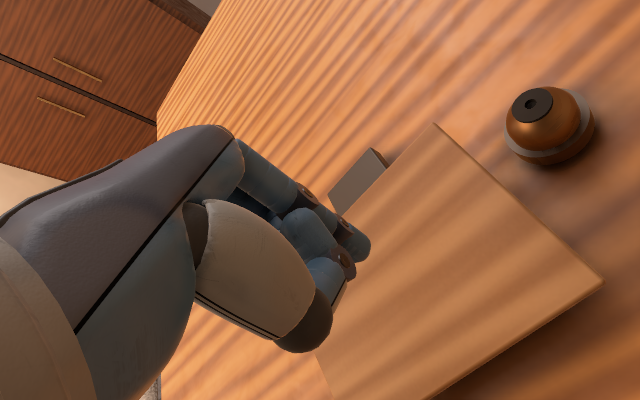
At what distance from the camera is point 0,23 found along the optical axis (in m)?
1.988

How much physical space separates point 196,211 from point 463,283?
0.152 metres

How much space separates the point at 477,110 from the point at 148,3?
8.186ft

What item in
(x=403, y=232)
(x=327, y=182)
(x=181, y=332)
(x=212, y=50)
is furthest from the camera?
(x=212, y=50)

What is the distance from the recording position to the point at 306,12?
510 millimetres

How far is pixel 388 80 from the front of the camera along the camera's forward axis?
0.339 meters

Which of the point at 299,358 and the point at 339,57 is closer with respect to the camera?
the point at 299,358

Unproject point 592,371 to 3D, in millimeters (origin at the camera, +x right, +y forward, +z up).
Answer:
(131, 170, -83)

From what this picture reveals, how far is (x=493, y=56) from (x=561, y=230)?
0.141m

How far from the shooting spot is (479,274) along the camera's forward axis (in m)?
0.179

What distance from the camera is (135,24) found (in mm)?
2201

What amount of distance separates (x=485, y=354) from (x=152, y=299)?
0.537ft

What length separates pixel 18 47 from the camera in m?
2.086

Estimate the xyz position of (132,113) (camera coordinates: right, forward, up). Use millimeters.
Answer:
(-1359, 2550, 627)

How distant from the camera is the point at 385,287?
213 mm

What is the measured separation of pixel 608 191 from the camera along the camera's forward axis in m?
0.187

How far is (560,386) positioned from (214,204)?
196mm

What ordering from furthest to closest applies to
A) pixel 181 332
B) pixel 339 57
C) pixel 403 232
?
pixel 339 57
pixel 403 232
pixel 181 332

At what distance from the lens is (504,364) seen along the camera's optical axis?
0.197m

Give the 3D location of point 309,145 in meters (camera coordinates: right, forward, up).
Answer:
(-0.012, 0.401, 0.062)

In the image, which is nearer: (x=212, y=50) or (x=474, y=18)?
(x=474, y=18)

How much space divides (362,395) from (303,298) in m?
0.153

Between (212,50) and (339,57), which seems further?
(212,50)
